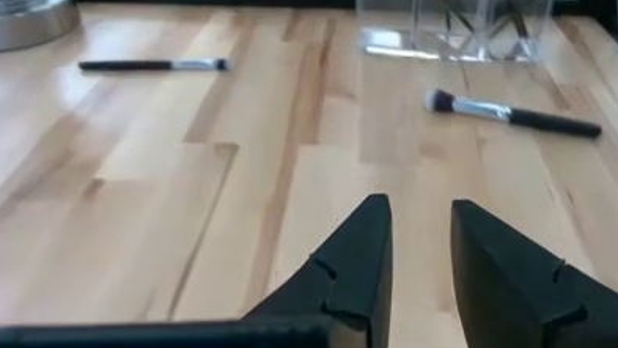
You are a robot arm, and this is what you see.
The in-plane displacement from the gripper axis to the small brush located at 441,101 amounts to 38 mm to the right and 65 mm down.
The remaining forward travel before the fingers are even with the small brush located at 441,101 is 304 mm.
